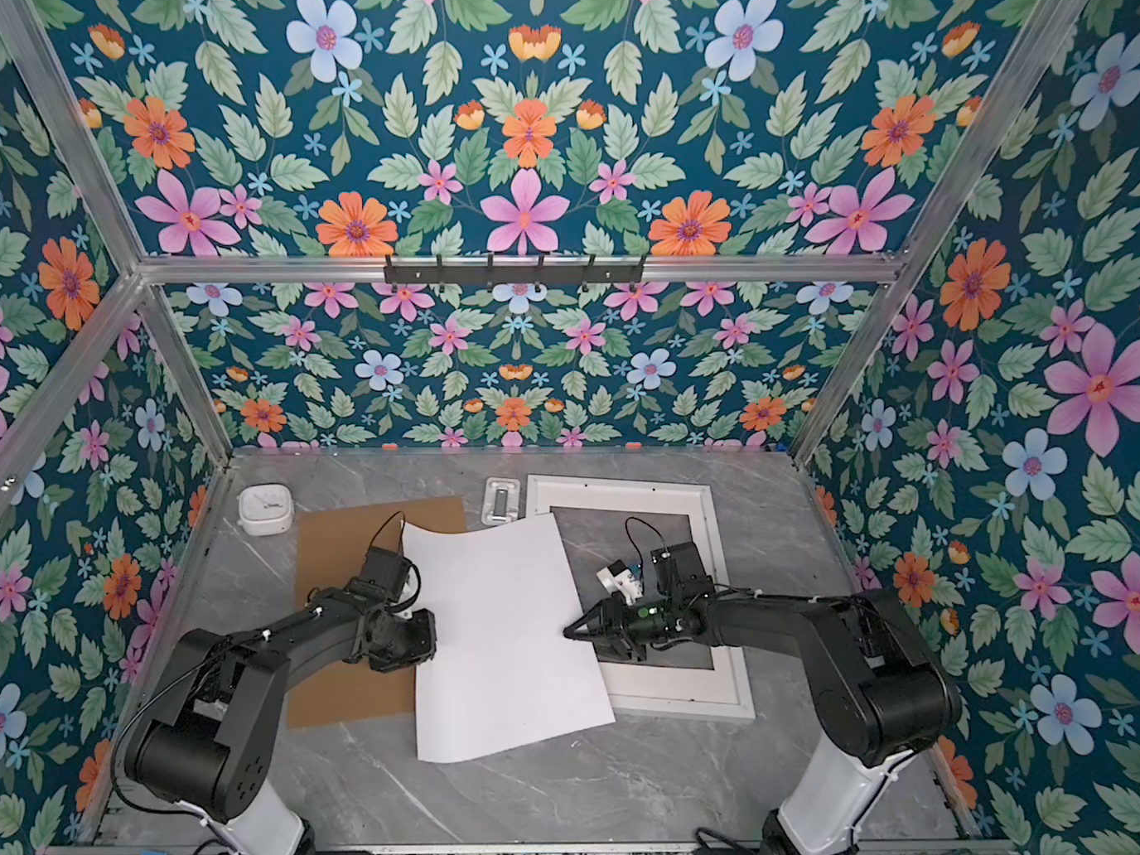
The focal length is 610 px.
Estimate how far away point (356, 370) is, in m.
1.114
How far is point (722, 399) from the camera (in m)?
1.170
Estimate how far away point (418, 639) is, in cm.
83.4
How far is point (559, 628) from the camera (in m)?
0.925
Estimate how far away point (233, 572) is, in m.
1.051
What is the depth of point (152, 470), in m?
1.034
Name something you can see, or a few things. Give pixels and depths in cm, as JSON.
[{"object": "white round device", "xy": [263, 509], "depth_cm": 109.4}]
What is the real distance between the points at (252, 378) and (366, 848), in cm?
80.6
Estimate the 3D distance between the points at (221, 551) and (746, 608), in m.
0.864
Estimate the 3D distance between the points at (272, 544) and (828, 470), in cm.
106.3
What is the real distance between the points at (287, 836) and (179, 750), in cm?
23.2
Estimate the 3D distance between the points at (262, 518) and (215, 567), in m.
0.115
